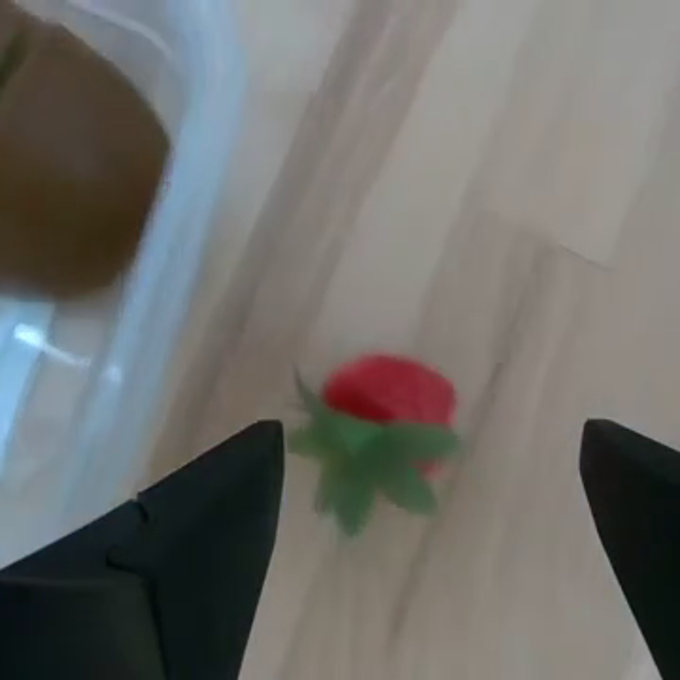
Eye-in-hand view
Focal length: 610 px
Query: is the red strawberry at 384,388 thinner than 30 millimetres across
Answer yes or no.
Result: yes
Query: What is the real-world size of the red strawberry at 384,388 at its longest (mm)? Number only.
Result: 33
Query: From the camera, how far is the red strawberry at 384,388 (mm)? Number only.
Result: 151
